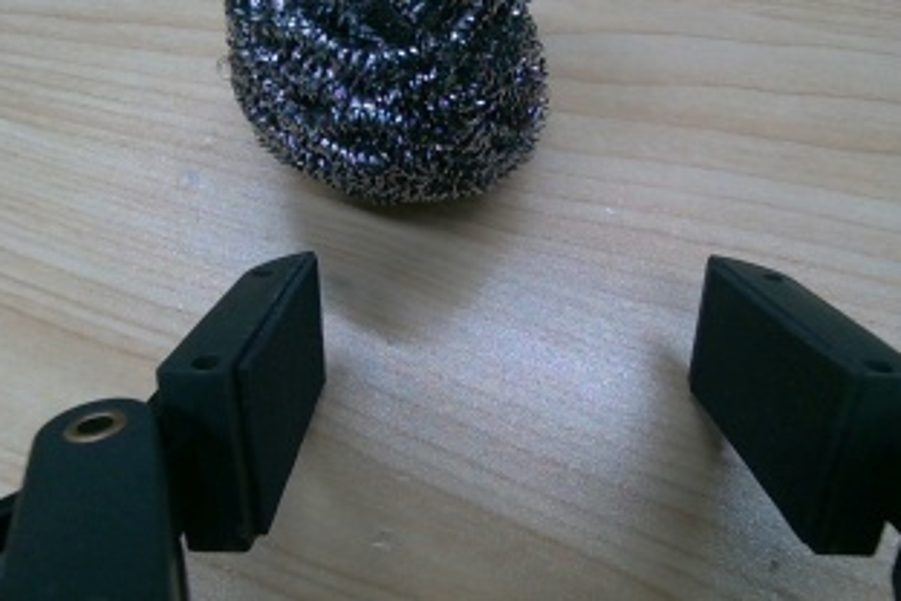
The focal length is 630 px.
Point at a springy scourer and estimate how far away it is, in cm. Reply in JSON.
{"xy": [388, 53], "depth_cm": 8.9}
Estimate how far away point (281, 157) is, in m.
0.106
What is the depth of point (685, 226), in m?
0.124
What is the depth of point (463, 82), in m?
0.093
